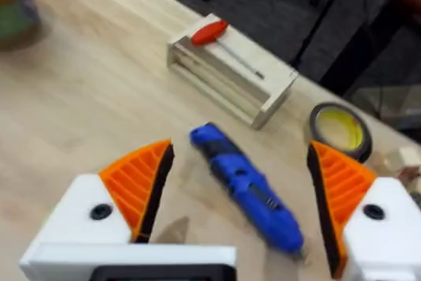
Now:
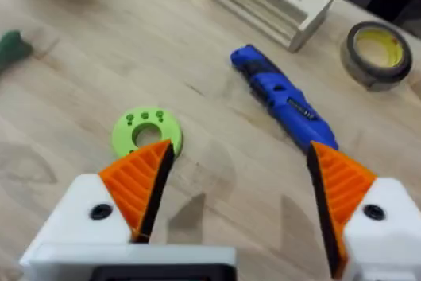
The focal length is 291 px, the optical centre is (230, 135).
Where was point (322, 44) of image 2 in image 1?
[284, 121]
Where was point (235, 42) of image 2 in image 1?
[195, 118]
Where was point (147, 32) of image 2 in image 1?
[99, 103]
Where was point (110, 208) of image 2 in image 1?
on the gripper
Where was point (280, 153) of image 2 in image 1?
[241, 245]
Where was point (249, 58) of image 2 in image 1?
[209, 137]
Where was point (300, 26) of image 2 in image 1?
[263, 106]
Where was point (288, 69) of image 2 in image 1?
[251, 148]
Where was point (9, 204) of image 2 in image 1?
out of view
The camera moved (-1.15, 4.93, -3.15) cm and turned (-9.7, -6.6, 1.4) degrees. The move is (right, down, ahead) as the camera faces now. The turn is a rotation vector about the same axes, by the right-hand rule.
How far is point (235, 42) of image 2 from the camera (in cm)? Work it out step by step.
Match in image 1: (195, 118)
Lens distortion: small
With the camera's turn undone = (195, 118) rotated by (9.7, 6.6, -1.4) degrees = (227, 68)
Disparity in y = 68 - 42 = 26 px
Pixels from centre = 68 - 135 = -67 px
Depth = (focal length × move down - pixels from centre × move ahead) / disparity = (291 × 4.93 - (-67) × (-3.15)) / 26 = (1434.63 - 211.05) / 26 = 1223.58 / 26 = 47.1 cm
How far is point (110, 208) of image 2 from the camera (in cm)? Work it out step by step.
Match in image 1: it moves with the camera, so can't triangulate
Depth ≈ 14.8 cm
